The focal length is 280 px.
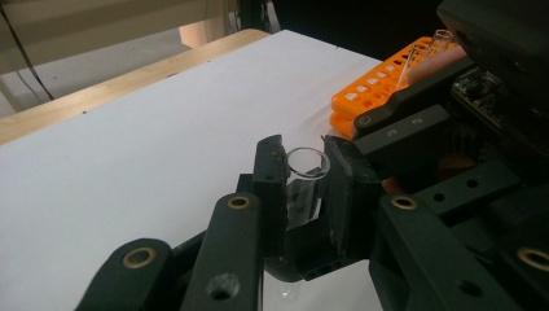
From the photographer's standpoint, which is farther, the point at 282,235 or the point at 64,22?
the point at 64,22

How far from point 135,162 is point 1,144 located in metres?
0.191

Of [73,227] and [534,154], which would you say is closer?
[534,154]

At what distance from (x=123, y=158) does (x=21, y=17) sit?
1261mm

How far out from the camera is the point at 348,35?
3.605 feet

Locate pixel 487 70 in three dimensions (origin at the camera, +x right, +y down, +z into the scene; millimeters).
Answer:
(71, -28, 93)

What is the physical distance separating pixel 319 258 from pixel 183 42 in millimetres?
2389

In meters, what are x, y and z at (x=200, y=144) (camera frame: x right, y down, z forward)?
(-0.082, -0.012, 0.312)

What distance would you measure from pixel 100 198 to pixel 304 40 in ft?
1.421

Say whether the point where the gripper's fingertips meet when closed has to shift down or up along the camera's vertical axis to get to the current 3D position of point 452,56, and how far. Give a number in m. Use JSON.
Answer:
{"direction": "up", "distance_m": 0.046}

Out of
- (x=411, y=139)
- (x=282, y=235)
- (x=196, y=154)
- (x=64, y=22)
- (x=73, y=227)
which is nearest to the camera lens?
(x=282, y=235)

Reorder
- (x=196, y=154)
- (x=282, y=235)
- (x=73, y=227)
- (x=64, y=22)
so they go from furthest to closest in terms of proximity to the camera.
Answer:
1. (x=64, y=22)
2. (x=196, y=154)
3. (x=73, y=227)
4. (x=282, y=235)

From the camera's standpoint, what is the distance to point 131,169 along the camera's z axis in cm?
28.3

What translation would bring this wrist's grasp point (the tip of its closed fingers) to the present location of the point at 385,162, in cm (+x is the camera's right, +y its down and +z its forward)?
(3.5, 0.1, 0.1)

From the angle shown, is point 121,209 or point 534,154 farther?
point 121,209

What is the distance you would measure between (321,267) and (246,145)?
22.0 cm

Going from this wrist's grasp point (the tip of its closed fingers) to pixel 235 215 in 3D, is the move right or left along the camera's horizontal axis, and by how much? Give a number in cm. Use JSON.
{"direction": "left", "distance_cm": 1.9}

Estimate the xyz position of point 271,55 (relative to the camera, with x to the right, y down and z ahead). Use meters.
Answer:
(-0.005, -0.173, 0.484)

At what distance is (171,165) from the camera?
0.288 metres

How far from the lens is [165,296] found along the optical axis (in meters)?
0.057

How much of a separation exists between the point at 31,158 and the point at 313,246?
33.4cm

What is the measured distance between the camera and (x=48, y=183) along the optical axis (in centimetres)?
26.8

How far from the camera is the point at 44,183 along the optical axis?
0.268m

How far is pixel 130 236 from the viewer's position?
227 millimetres

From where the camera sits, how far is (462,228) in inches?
2.73

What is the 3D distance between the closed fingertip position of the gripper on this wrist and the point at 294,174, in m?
0.019

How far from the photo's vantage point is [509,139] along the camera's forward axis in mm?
90
